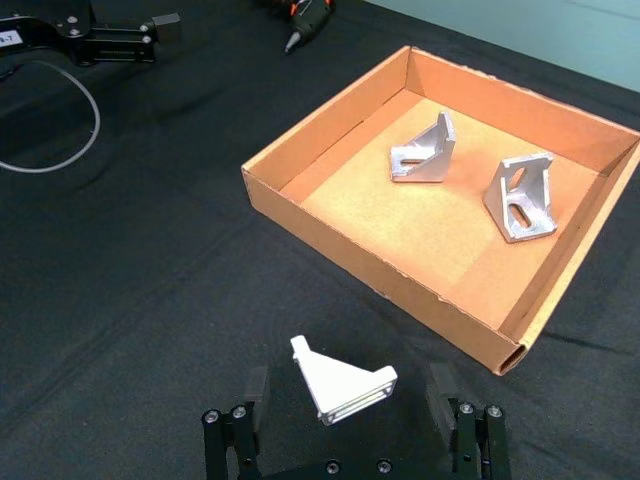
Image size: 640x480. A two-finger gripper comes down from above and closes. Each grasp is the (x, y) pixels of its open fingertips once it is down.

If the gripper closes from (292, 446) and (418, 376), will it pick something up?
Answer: Yes

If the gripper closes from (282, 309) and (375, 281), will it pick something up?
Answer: No

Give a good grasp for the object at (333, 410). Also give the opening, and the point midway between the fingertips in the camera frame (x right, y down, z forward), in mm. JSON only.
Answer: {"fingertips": [[273, 371], [412, 381]], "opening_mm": 74, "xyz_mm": [12, 73, 210]}

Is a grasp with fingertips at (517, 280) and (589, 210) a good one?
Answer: No

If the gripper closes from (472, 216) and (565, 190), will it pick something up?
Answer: Yes

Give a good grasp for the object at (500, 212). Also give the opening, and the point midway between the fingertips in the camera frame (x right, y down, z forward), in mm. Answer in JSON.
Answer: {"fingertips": [[483, 214], [560, 200]], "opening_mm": 57, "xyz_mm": [139, -23, 267]}

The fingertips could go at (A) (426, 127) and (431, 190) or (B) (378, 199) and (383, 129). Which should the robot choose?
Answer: A

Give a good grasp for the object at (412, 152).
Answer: [[429, 124], [432, 196]]

